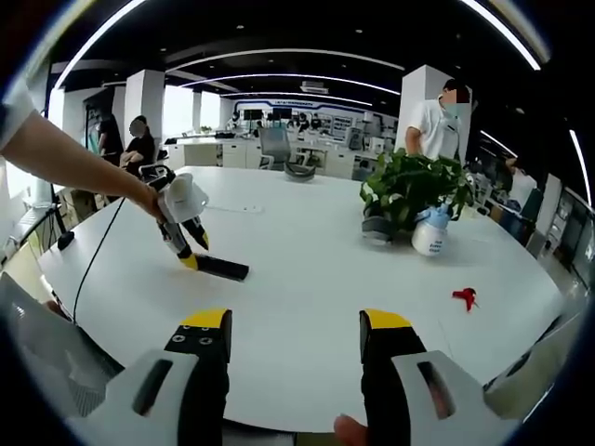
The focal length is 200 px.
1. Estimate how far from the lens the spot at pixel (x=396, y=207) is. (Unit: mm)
511
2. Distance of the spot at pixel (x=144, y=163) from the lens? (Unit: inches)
63.7
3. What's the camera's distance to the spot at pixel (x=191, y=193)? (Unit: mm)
281
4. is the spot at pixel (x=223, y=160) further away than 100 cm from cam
Yes
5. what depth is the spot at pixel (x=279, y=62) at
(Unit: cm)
270.1
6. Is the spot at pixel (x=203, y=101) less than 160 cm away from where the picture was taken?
No
